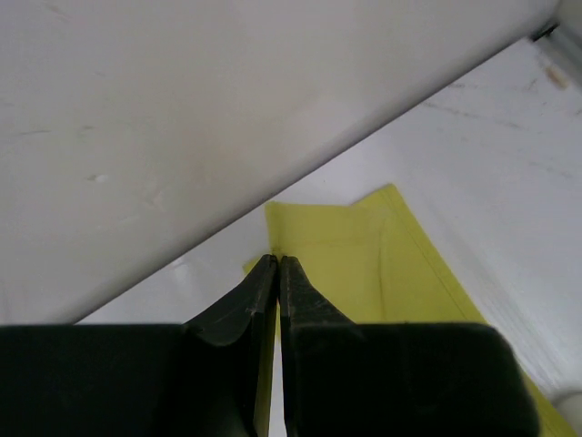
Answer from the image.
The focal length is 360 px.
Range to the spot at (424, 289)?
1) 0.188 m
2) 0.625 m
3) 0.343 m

3

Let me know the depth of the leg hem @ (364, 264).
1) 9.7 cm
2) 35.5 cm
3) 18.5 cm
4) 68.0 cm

2

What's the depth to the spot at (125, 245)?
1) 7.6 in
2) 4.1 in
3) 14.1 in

3

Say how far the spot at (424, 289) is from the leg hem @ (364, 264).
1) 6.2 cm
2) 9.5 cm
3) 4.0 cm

1

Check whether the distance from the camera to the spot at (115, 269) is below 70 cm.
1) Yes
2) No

1

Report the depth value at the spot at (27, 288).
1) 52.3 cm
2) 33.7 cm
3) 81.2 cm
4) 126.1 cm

2

